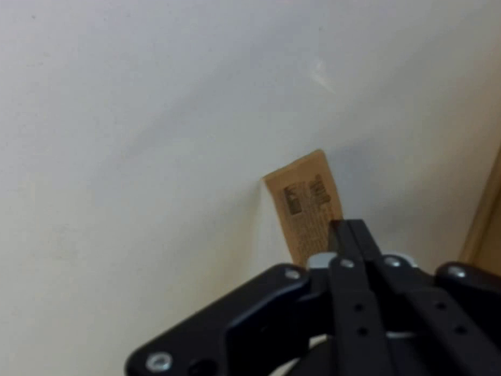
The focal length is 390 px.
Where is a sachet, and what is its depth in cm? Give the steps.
Position in the image: (306, 201)
Endpoints: (278, 219), (338, 197)
Size in the image = √((338 − 278)² + (219 − 197)²) = 64 px
Actual size ≈ 3.1 cm
Distance = focal length × actual size / size in the image = 390 × 3.1 / 64 = 18.9 cm
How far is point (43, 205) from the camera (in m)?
0.197
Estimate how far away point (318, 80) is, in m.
0.204
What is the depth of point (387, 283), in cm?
11.6
